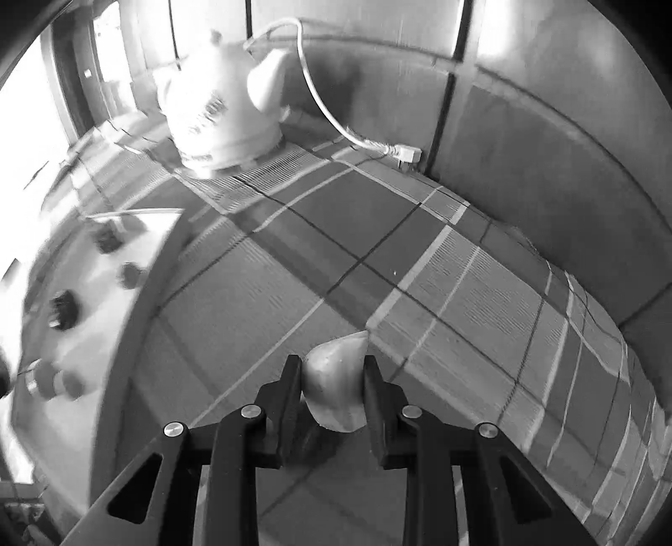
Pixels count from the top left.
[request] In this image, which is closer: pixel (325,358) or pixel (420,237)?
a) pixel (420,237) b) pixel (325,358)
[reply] b) pixel (325,358)
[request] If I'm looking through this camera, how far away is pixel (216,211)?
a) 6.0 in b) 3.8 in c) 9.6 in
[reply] c) 9.6 in
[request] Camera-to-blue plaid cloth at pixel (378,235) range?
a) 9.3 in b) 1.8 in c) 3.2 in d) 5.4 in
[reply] a) 9.3 in
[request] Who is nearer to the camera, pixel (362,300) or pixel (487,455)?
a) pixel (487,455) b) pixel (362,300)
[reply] a) pixel (487,455)
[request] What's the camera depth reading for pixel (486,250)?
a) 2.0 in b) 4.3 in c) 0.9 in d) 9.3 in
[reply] d) 9.3 in
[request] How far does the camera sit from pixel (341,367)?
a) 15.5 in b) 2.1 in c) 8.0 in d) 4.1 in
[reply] d) 4.1 in
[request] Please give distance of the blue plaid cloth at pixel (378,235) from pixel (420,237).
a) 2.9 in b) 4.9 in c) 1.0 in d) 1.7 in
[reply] d) 1.7 in
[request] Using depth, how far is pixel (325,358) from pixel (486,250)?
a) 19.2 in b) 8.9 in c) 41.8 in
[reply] b) 8.9 in
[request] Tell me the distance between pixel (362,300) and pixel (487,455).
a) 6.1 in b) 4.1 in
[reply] a) 6.1 in
